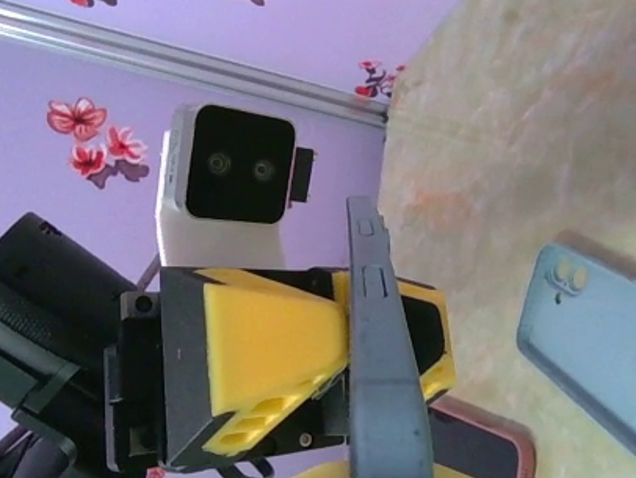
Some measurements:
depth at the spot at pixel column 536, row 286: 14.9 inches
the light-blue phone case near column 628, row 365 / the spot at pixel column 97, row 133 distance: 27.9 inches
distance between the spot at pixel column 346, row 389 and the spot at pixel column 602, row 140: 9.2 inches
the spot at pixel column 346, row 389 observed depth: 8.4 inches
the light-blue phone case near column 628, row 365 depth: 11.3 inches
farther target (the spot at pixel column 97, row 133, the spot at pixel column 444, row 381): the spot at pixel column 97, row 133
